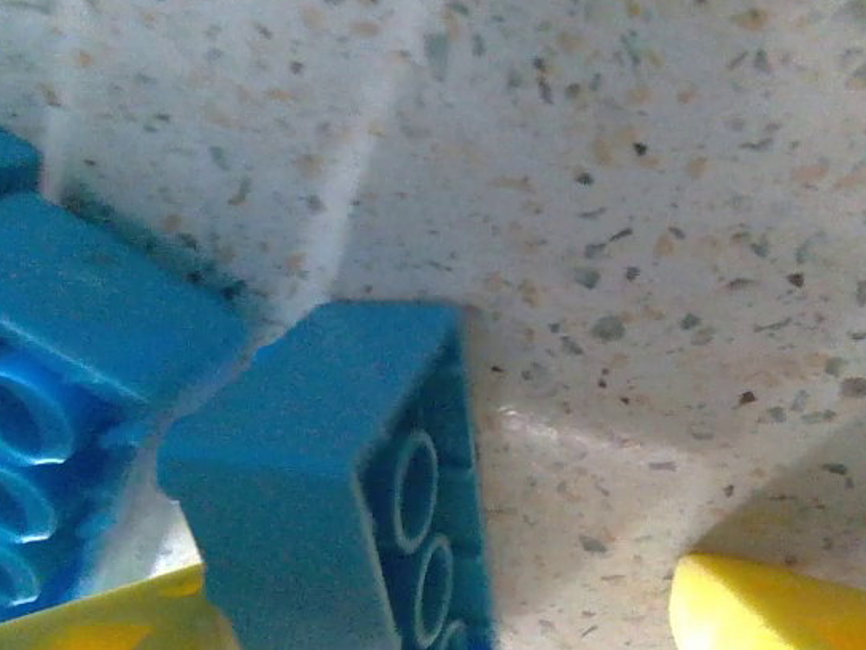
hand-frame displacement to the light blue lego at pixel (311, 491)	left 1.4 cm, up 3.9 cm, back 2.7 cm
